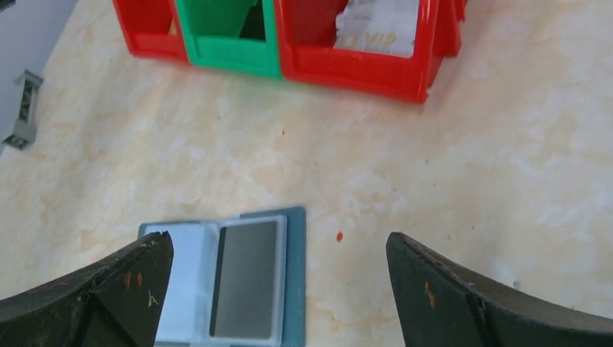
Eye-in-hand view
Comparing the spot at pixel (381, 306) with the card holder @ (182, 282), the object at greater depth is the card holder @ (182, 282).
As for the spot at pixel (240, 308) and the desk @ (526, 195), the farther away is the spot at pixel (240, 308).
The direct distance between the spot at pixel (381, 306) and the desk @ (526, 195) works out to 110 mm.
